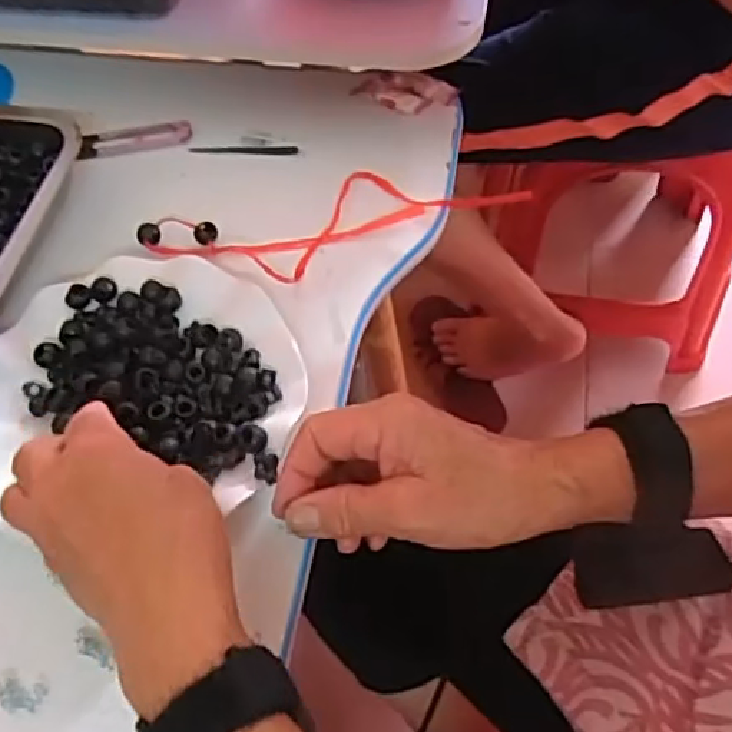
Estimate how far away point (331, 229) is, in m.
0.53
